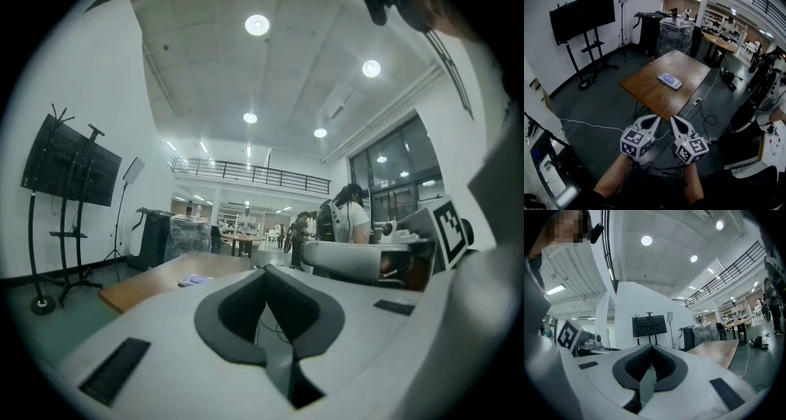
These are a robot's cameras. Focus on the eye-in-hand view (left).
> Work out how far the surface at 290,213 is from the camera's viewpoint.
Approximately 661.1 cm.
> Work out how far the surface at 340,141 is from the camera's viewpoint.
Approximately 516.2 cm.
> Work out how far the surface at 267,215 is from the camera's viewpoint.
Approximately 648.9 cm.
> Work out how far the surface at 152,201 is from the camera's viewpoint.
Approximately 225.6 cm.
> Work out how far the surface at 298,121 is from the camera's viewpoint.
Approximately 475.5 cm.
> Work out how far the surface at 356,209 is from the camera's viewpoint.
Approximately 87.4 cm.
